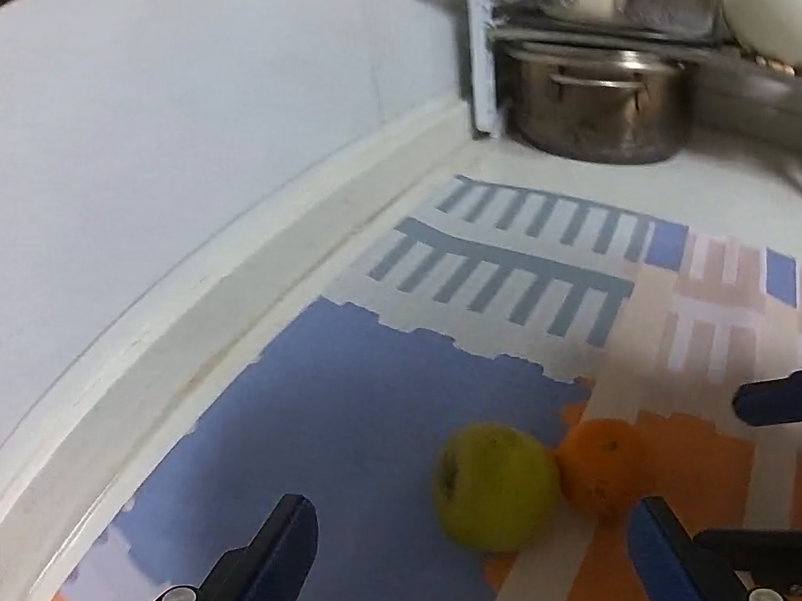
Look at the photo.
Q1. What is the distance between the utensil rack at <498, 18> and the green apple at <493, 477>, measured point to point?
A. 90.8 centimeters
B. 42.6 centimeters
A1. B. 42.6 centimeters

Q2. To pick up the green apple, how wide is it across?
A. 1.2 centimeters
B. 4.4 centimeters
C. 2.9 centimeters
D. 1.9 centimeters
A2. B. 4.4 centimeters

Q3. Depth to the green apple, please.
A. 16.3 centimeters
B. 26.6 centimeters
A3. A. 16.3 centimeters

